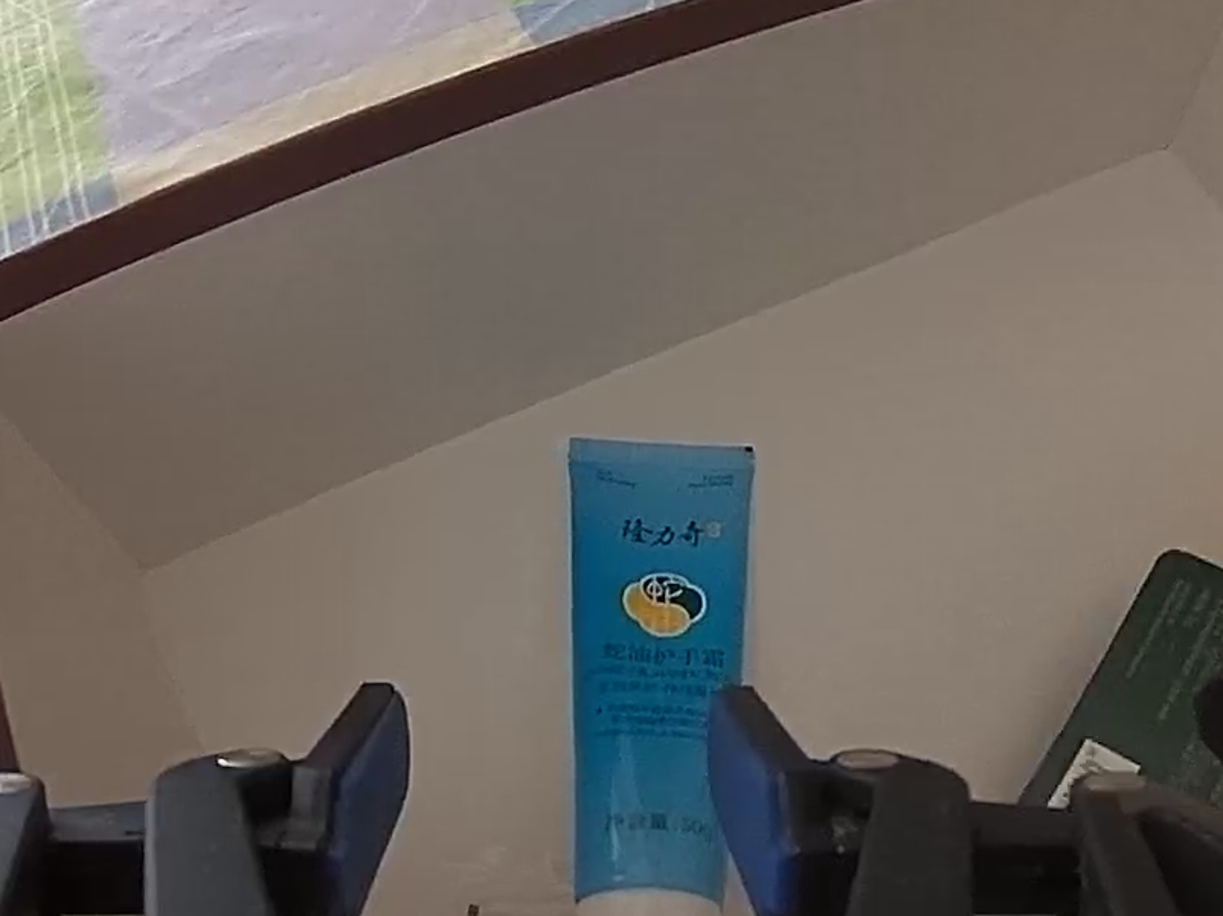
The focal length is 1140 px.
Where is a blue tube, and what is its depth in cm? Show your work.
Pixel: (658, 517)
Edge pixels: (573, 668), (740, 670)
Size in the image = √((740 − 573)² + (670 − 668)²) = 167 px
True size ≈ 3.7 cm
Distance from the camera = focal length × true size ÷ size in the image = 1140 × 3.7 ÷ 167 = 25.3 cm
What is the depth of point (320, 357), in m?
0.236
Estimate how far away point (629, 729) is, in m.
0.229
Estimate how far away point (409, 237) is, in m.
0.217
